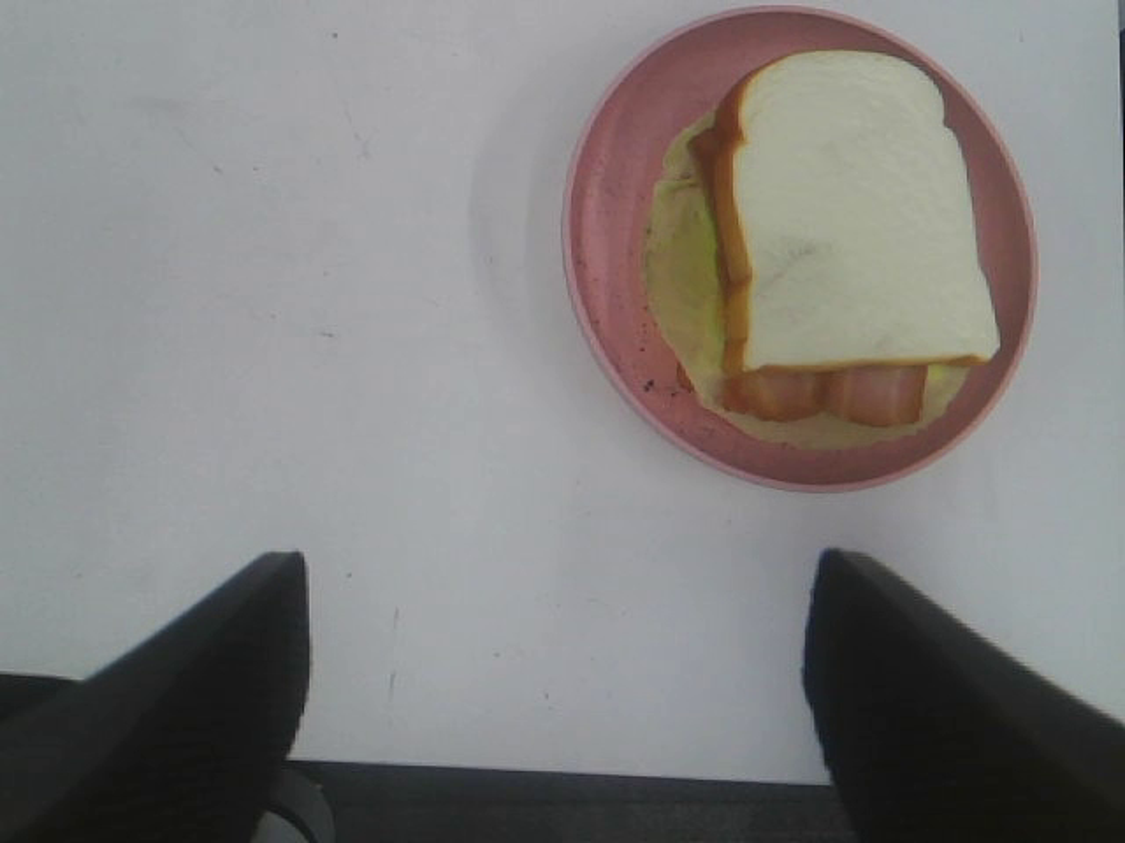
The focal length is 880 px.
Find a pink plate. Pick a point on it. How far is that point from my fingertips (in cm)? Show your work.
Where the fingertips would meet: at (564, 618), depth ~ 12.0 cm
Pink plate: at (607, 229), depth ~ 37.7 cm
Ahead = object depth - fingertip depth = 37.7 - 12.0 = 25.7 cm
Right of the fingertips ~ 1.9 cm
Down from the fingertips ~ -10.0 cm
Total distance = sqrt(ahead**2 + right**2 + down**2) = sqrt(25.7**2 + 1.9**2 + (-10.0)**2) = 27.6 cm
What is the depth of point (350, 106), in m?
0.378
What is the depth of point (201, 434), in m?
0.348
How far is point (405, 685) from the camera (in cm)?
34.5
